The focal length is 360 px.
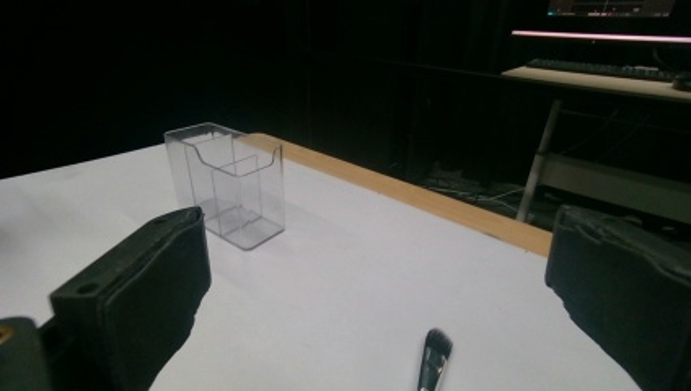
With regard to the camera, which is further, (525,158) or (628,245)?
(525,158)

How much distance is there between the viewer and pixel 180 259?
75 millimetres

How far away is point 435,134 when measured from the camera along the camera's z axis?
6.751 feet

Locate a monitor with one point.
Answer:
[611, 8]

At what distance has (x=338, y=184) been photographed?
52.6cm

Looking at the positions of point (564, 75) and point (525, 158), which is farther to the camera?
point (525, 158)

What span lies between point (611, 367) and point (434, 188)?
185.5 centimetres

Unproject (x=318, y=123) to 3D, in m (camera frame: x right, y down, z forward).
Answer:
(-0.120, -0.330, 1.623)

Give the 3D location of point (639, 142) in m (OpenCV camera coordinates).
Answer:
(1.295, -0.231, 1.543)

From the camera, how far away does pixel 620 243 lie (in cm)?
6.9

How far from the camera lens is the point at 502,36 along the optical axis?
1.780 metres

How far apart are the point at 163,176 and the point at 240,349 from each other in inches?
13.76

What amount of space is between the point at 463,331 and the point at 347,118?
4.666ft

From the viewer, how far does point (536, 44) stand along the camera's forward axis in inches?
62.38

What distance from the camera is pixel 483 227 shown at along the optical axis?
1.547ft

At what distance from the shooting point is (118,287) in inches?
2.32

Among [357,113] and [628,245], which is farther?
[357,113]

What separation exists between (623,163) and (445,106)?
92.5 cm
